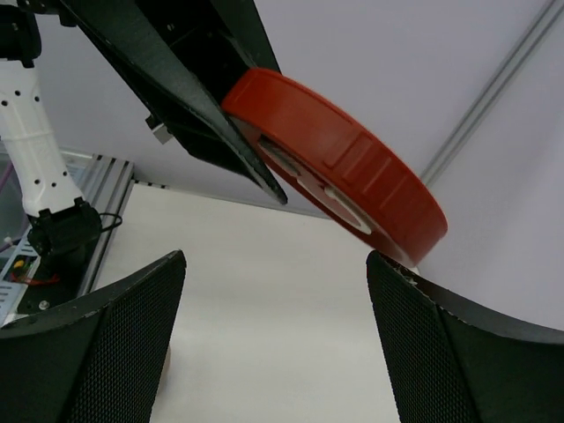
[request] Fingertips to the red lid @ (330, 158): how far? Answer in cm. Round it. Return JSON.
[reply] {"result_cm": 6}
